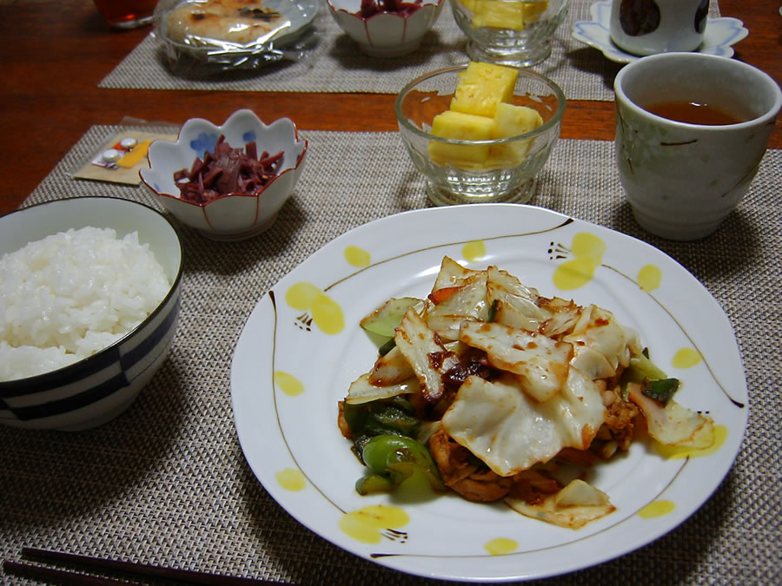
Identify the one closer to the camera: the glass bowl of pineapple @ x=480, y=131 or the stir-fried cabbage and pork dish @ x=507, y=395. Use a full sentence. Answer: Weighing the glass bowl of pineapple @ x=480, y=131 against the stir-fried cabbage and pork dish @ x=507, y=395 for camera distance, the nearer is the stir-fried cabbage and pork dish.
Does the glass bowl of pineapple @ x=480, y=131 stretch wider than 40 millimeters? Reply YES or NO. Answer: YES
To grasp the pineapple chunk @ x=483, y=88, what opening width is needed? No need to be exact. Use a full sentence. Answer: For the pineapple chunk @ x=483, y=88, the width is 35 millimeters.
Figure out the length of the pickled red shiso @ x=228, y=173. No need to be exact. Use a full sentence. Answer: The real-world length of the pickled red shiso @ x=228, y=173 comes to approximately 70 millimeters.
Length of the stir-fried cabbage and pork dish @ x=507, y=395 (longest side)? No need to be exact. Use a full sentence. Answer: The object referred to as the stir-fried cabbage and pork dish @ x=507, y=395 is roughly 164 millimeters long.
